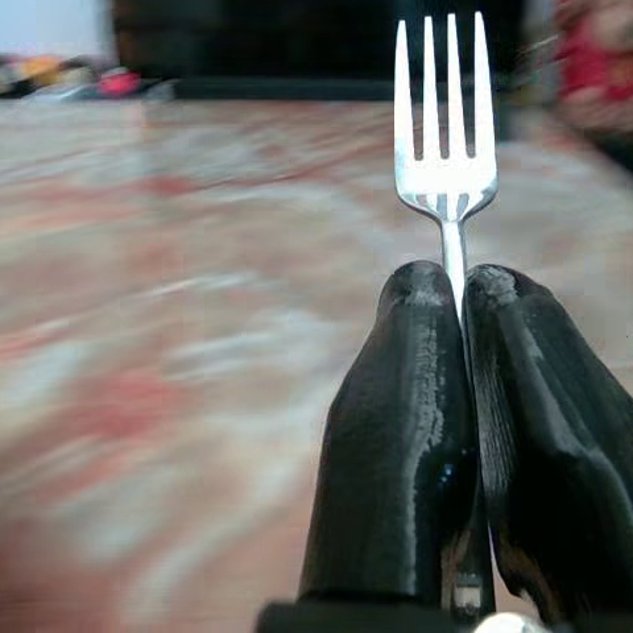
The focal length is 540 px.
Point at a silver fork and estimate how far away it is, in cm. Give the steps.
Position in the image: (450, 187)
Edge pixels: (396, 175), (496, 168)
Size in pixels = √((496 − 396)² + (175 − 168)²) = 100 px
True size ≈ 2.3 cm
Depth = focal length × true size / size in pixels = 540 × 2.3 / 100 = 12.4 cm
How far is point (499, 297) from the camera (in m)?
0.079
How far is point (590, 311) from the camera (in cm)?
29.7
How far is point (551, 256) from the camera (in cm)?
35.3
